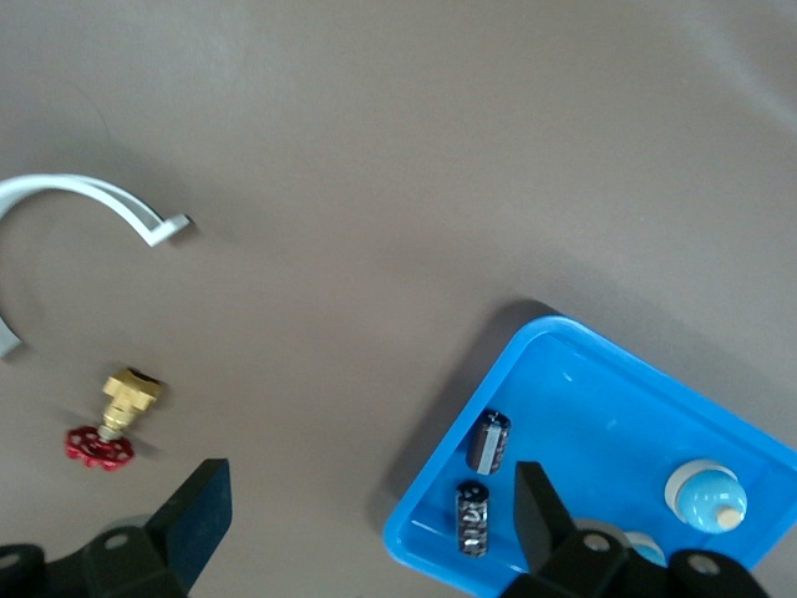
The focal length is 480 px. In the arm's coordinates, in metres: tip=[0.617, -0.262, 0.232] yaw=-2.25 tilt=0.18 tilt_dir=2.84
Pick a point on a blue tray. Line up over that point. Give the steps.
Blue tray: pixel (607, 422)
Where the gripper would land: (370, 309)
Offset right in the image ≈ 0.208 m
Offset up in the image ≈ -0.112 m
Image right, in the arm's axes = (cos(yaw), sin(yaw)) = (cos(-2.25), sin(-2.25)) = (-0.628, -0.778)
Image up, in the arm's axes = (-sin(yaw), cos(yaw)) = (0.778, -0.628)
Move = offset right × image right + offset up × image up = 0.208 × (-0.628, -0.778) + (-0.112) × (0.778, -0.628) = (-0.218, -0.091) m
Target = tip + move = (0.617, -0.262) + (-0.218, -0.091) = (0.399, -0.353) m
Length of the move = √((-0.218)² + (-0.091)²) = 0.236 m
Lined up to begin with (within 0.02 m)? 0.236 ≥ 0.02, so no
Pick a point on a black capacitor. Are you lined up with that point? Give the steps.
Black capacitor: pixel (471, 495)
Where the gripper would land: (370, 309)
Offset right in the image ≈ 0.082 m
Offset up in the image ≈ -0.167 m
Image right, in the arm's axes = (cos(yaw), sin(yaw)) = (cos(-2.25), sin(-2.25)) = (-0.628, -0.778)
Image up, in the arm's axes = (-sin(yaw), cos(yaw)) = (0.778, -0.628)
Move = offset right × image right + offset up × image up = 0.082 × (-0.628, -0.778) + (-0.167) × (0.778, -0.628) = (-0.181, 0.041) m
Target = tip + move = (0.617, -0.262) + (-0.181, 0.041) = (0.436, -0.221) m
Length of the move = √((-0.181)² + 0.041²) = 0.186 m
Lined up (within 0.02 m)? 0.186 ≥ 0.02, so no
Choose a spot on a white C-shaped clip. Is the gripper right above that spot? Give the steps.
White C-shaped clip: pixel (145, 221)
Where the gripper would land: (370, 309)
Offset right in the image ≈ -0.160 m
Offset up in the image ≈ 0.076 m
Image right, in the arm's axes = (cos(yaw), sin(yaw)) = (cos(-2.25), sin(-2.25)) = (-0.628, -0.778)
Image up, in the arm's axes = (-sin(yaw), cos(yaw)) = (0.778, -0.628)
Move = offset right × image right + offset up × image up = -0.160 × (-0.628, -0.778) + 0.076 × (0.778, -0.628) = (0.160, 0.077) m
Target = tip + move = (0.617, -0.262) + (0.160, 0.077) = (0.777, -0.185) m
Length of the move = √(0.160² + 0.077²) = 0.178 m
Lined up (within 0.02 m)? 0.178 ≥ 0.02, so no
